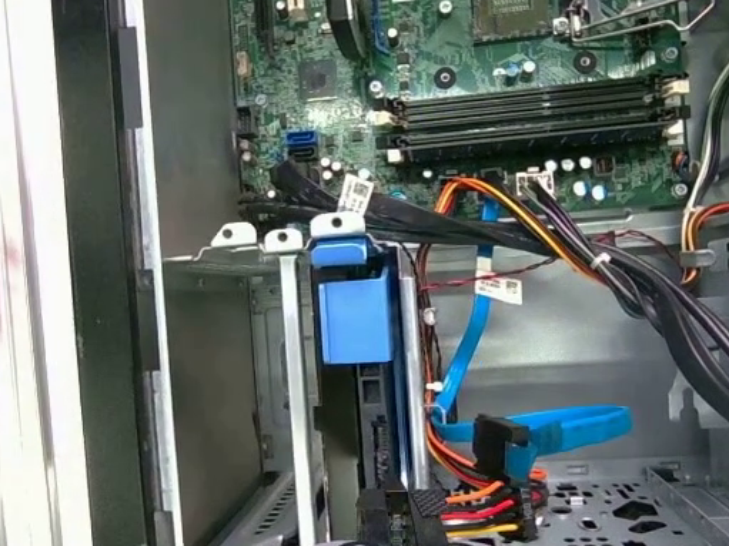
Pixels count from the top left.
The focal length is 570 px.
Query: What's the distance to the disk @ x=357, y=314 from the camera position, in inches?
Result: About 7.0 in.
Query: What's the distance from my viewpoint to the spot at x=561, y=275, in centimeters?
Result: About 32.5 cm.
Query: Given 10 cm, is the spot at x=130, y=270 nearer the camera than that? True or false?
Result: False.
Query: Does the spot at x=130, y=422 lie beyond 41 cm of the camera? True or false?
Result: False.
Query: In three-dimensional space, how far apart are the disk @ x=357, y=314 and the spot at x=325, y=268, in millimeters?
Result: About 18 mm.
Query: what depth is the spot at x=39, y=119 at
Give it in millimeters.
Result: About 369 mm.
